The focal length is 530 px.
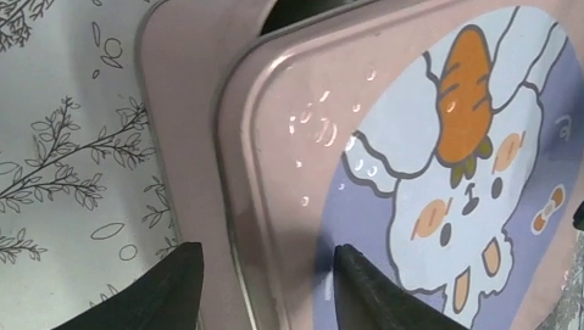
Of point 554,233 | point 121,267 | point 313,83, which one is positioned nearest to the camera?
point 313,83

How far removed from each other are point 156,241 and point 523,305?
183 millimetres

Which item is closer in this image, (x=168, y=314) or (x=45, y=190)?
(x=168, y=314)

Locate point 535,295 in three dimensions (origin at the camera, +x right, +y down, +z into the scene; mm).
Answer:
(122, 66, 263)

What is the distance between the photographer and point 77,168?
0.515ft

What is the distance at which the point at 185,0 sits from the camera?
158 mm

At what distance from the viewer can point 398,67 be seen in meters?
0.145

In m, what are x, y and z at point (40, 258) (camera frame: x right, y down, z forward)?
(-0.076, 0.028, 0.153)

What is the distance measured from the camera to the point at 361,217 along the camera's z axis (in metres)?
0.154

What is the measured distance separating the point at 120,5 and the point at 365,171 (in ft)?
0.293

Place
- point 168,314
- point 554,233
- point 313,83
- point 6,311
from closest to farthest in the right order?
point 168,314
point 313,83
point 6,311
point 554,233

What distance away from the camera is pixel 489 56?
6.74 inches

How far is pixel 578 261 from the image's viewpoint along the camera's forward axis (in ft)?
1.718

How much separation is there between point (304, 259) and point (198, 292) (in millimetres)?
29

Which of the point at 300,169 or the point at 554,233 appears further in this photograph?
the point at 554,233

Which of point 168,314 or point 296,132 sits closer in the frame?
point 168,314

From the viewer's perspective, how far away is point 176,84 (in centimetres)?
14.9

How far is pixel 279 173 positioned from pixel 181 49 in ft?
0.157

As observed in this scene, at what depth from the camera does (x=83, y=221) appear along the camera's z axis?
161 mm

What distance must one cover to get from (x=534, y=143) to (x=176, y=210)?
0.469 ft

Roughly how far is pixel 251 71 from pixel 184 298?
0.053 meters

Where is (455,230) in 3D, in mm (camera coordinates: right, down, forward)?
(60, 24, 193)

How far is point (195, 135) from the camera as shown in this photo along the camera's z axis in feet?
0.479
